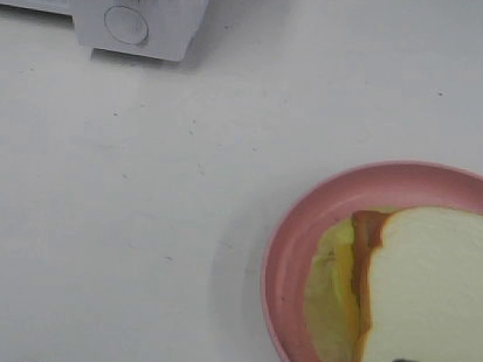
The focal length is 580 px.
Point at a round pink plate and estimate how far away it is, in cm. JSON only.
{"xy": [385, 185], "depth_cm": 42.6}
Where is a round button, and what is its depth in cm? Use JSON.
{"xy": [125, 23], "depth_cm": 46.8}
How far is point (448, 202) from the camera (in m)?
0.423
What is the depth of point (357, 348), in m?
0.337
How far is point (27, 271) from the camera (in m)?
0.407
